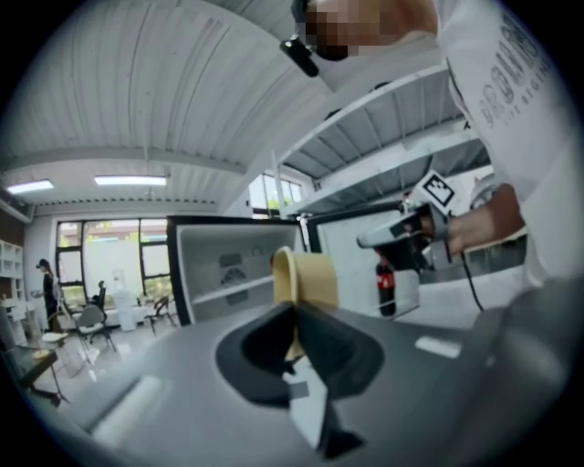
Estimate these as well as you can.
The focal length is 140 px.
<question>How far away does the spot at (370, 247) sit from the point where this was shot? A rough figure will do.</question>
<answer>The depth is 8 in.</answer>
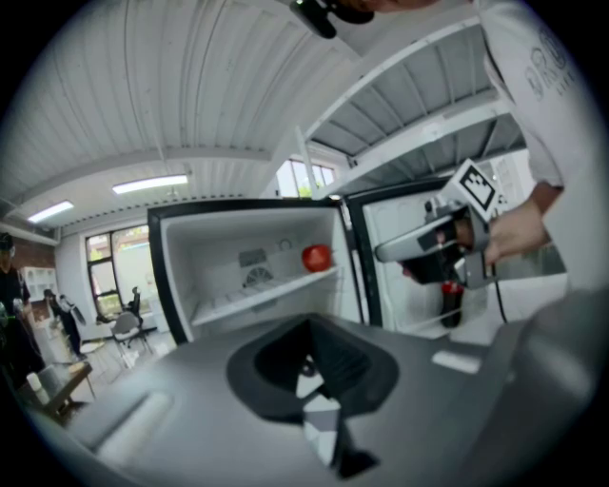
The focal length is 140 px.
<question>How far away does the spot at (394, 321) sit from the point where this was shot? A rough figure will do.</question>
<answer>The depth is 11 in.</answer>
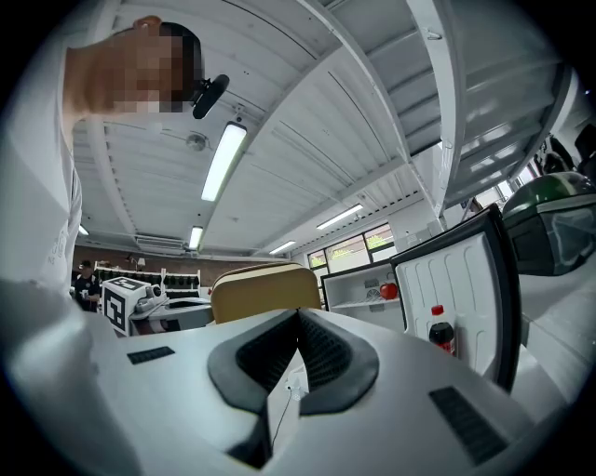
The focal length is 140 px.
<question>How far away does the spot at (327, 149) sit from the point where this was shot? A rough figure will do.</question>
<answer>The depth is 70 in.</answer>
